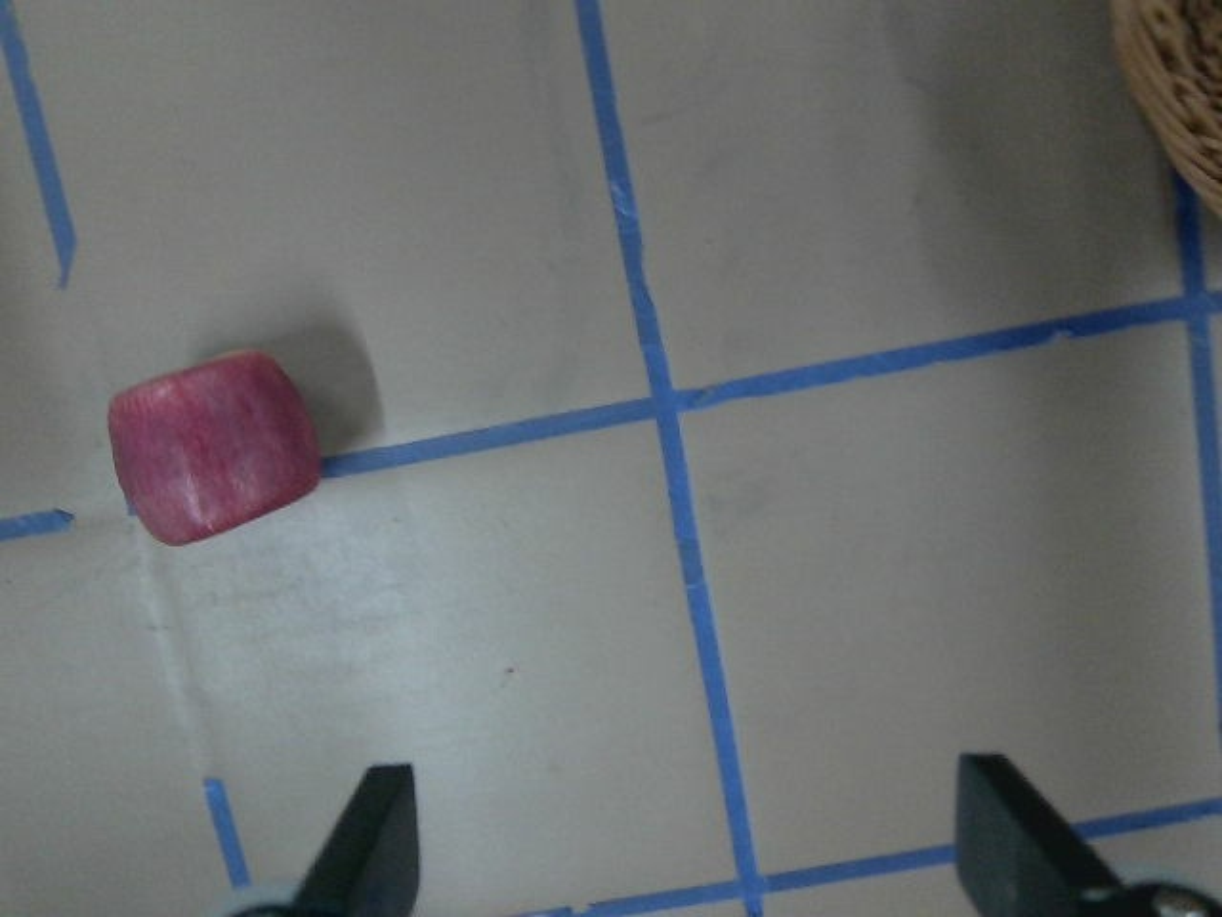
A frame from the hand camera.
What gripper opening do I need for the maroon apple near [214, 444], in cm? ~7.4 centimetres.
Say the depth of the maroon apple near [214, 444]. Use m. ~0.338 metres.
